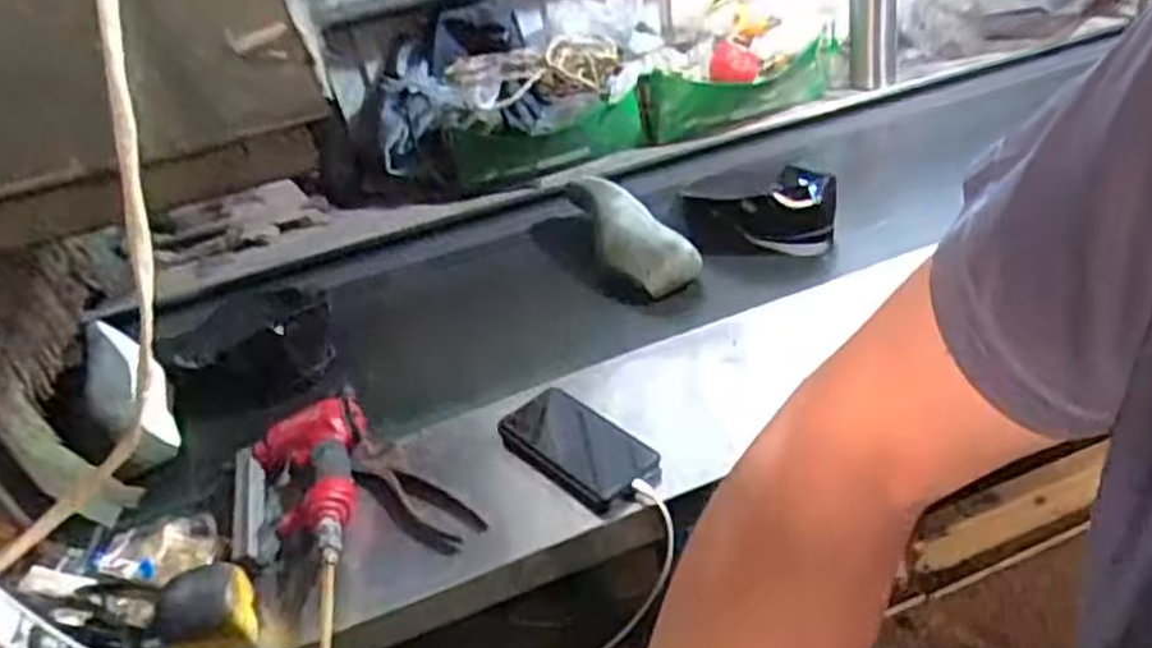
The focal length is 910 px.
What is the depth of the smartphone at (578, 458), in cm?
96.4
